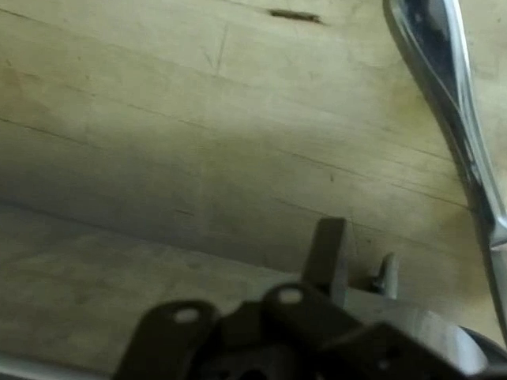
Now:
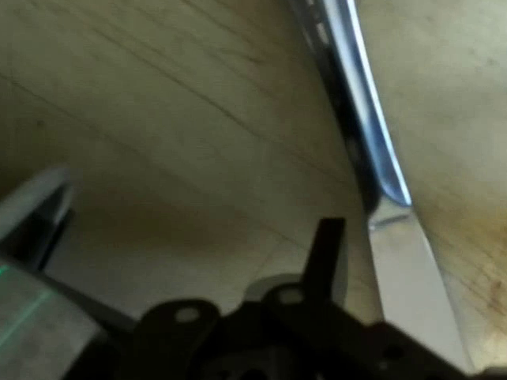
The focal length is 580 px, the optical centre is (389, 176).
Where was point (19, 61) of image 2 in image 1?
[354, 211]
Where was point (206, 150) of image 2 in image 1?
[460, 231]
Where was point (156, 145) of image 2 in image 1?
[432, 236]
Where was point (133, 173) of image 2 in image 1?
[421, 255]
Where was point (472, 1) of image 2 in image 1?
out of view
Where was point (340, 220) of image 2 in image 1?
on the gripper
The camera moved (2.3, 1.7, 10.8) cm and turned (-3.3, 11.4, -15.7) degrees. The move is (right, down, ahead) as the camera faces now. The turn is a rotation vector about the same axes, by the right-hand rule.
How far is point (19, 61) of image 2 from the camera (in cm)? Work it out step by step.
In image 1: (354, 211)
Lens distortion: small
Corrected for the turn = (354, 211) rotated by (3.3, -11.4, 15.7) degrees = (233, 151)
Shift in x = 233 - 19 = 214 px
Pixels from centre = 233 - 389 = -156 px
Depth = (focal length * move right - pixels from centre * move ahead) / shift = (580 * 2.3 - (-156) * 10.8) / 214 = (1334 - (-1684.8)) / 214 = 3018.8 / 214 = 14.1 cm
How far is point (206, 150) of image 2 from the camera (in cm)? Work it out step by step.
In image 1: (460, 231)
Lens distortion: small
Corrected for the turn = (460, 231) rotated by (3.3, -11.4, 15.7) degrees = (333, 199)
Shift in x = 333 - 206 = 127 px
Pixels from centre = 333 - 389 = -56 px
Depth = (focal length * move right - pixels from centre * move ahead) / shift = (580 * 2.3 - (-56) * 10.8) / 127 = (1334 - (-604.8)) / 127 = 1938.8 / 127 = 15.3 cm
